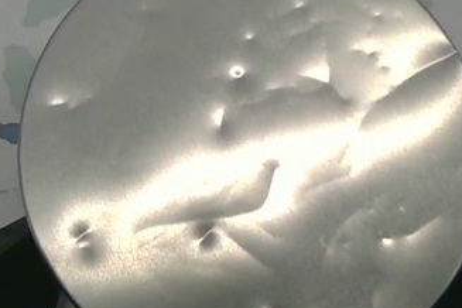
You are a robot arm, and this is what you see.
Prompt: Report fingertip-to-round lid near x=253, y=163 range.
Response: 62 millimetres

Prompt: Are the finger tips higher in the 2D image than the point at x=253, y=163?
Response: no

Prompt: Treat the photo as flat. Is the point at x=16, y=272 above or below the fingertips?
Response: below

